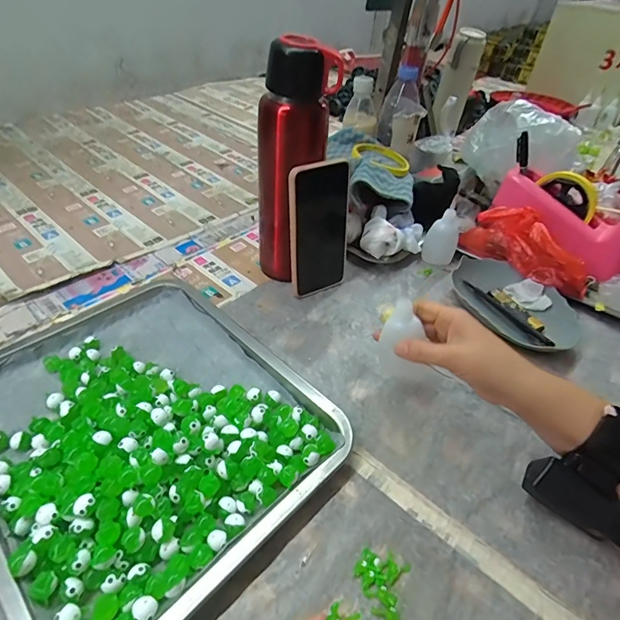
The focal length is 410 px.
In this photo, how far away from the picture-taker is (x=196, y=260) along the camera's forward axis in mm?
569

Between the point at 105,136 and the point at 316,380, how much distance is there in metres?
0.73

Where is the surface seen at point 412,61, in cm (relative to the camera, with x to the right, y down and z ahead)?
(17.7, -42.9, 70.7)

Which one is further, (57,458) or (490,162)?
(490,162)

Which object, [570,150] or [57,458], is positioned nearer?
[57,458]

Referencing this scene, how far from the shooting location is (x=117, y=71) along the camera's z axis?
185.1 centimetres

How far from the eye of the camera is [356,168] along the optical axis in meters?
0.58

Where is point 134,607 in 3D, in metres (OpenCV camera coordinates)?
(-0.111, 0.188, 0.260)

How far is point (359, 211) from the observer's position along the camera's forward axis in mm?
568

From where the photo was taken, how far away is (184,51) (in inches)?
73.76

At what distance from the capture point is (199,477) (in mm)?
320

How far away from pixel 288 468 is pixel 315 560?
0.219 ft

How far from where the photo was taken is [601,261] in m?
0.57

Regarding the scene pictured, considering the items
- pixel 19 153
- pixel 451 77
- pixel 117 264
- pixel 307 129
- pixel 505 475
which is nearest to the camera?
pixel 505 475

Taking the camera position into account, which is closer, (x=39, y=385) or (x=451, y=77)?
(x=39, y=385)

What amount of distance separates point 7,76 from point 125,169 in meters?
1.37

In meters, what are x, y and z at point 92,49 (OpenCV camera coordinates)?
(-0.933, -1.120, 1.762)

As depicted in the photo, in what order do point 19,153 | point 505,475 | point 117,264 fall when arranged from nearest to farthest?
point 505,475 → point 117,264 → point 19,153

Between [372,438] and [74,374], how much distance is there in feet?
0.96

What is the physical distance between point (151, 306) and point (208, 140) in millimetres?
523

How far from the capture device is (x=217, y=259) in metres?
0.57

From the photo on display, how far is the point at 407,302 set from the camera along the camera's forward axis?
1.225 feet

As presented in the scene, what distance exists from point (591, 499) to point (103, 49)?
2244mm
